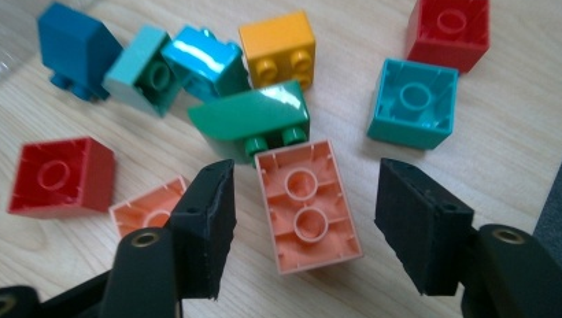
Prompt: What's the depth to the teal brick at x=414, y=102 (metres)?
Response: ~0.135 m

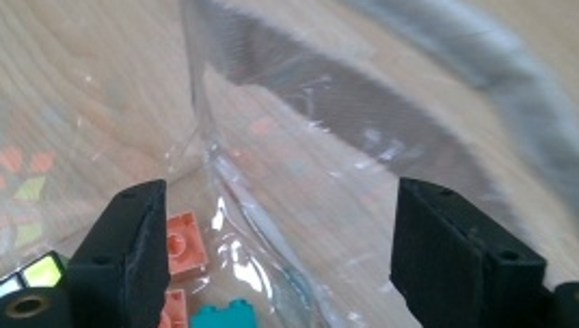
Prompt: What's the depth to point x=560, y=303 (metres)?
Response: ~0.069 m

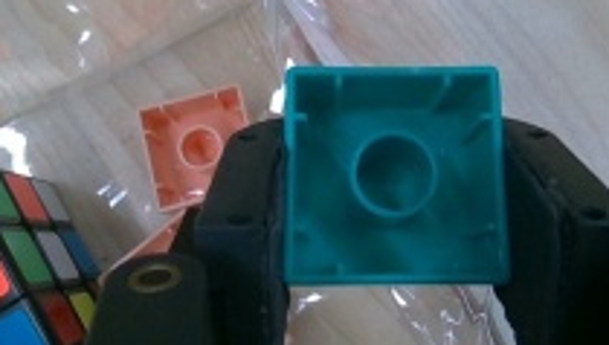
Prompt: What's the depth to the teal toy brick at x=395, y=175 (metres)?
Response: ~0.098 m

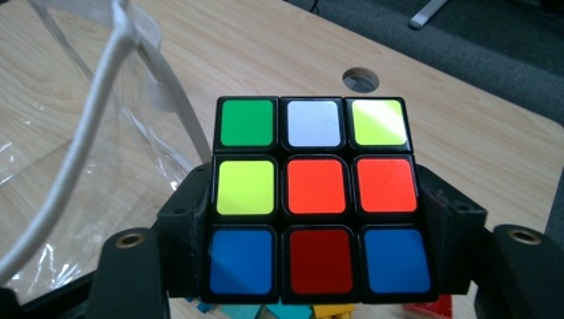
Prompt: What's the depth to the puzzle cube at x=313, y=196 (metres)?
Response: ~0.076 m

